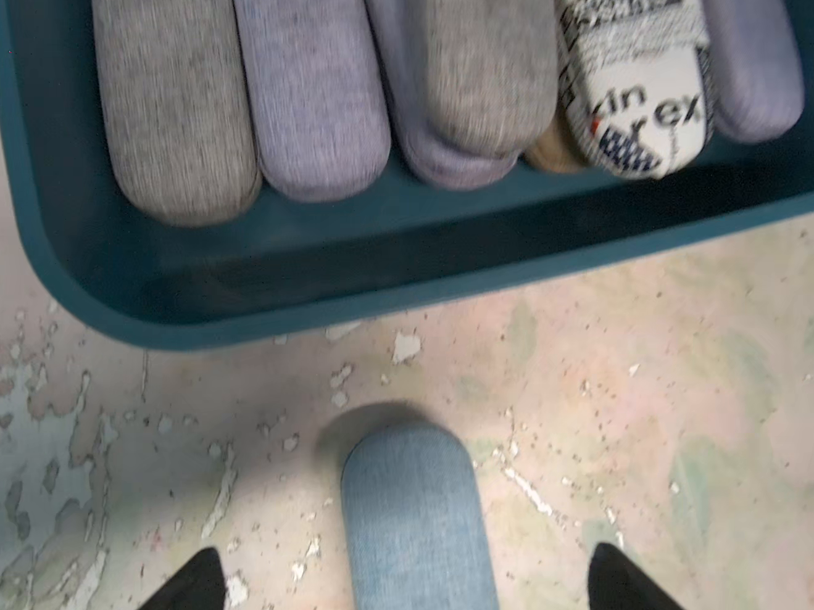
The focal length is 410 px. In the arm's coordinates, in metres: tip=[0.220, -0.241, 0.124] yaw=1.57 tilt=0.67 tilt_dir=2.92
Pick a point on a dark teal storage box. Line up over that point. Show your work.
Dark teal storage box: pixel (297, 267)
Where the gripper would land: (374, 475)
Offset right in the picture ~ -0.037 m
Offset up in the picture ~ 0.089 m
Picture right, in the arm's axes = (cos(yaw), sin(yaw)) = (cos(1.57), sin(1.57)) = (0.001, 1.000)
Picture up, in the arm's axes = (-sin(yaw), cos(yaw)) = (-1.000, 0.001)
Move = offset right * picture right + offset up * picture up = -0.037 * (0.001, 1.000) + 0.089 * (-1.000, 0.001) = (-0.089, -0.037) m
Goal = tip + move = (0.220, -0.241) + (-0.089, -0.037) = (0.131, -0.278) m
Length of the move = sqrt((-0.089)**2 + (-0.037)**2) = 0.096 m
Lined up before the move (within 0.02 m)? 0.096 >= 0.02, so no
